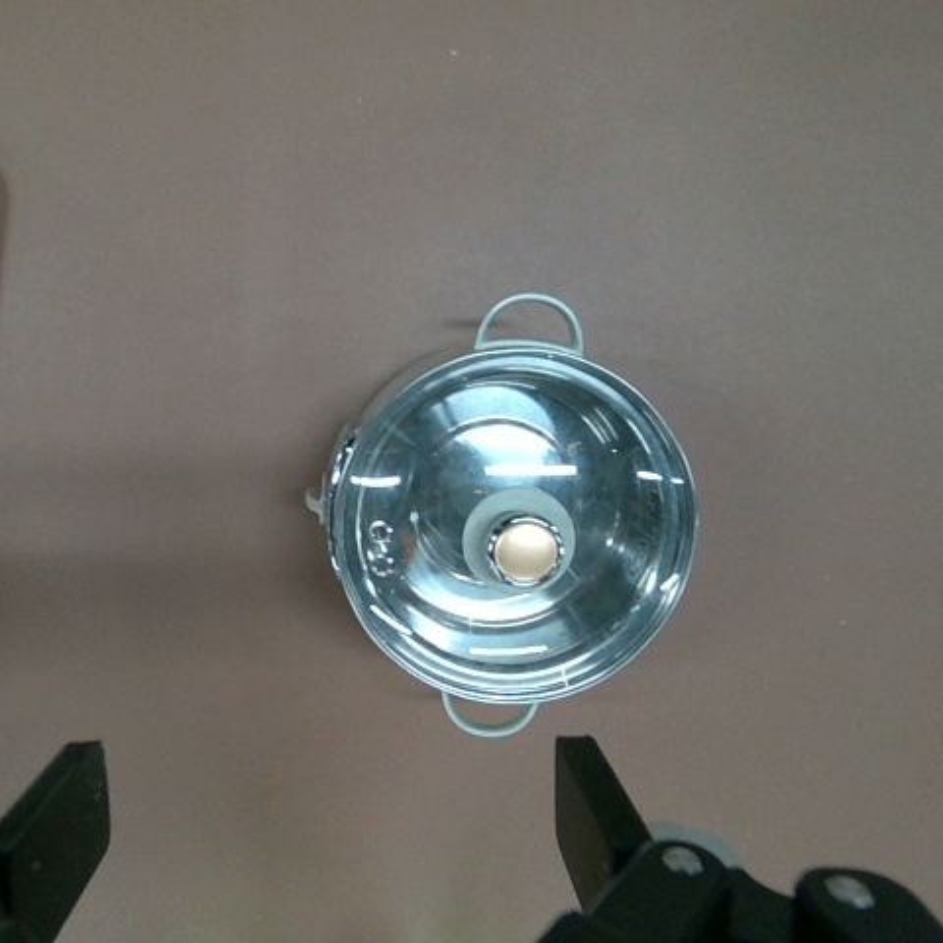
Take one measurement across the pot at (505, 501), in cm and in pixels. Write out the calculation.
Real span ≈ 23.8 cm
Edges: (365, 630), (654, 413)
Apparent span = √((654 − 365)² + (630 − 413)²) = 361 px
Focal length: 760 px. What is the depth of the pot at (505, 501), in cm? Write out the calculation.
Depth = focal length × real span / apparent span = 760 × 23.8 / 361 = 50.1 cm
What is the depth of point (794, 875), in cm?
67.5
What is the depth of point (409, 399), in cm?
50.6
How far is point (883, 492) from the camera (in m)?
0.623
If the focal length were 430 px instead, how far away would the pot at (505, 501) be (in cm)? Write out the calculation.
Depth = focal length × real span / apparent span = 430 × 23.8 / 361 = 28.3 cm
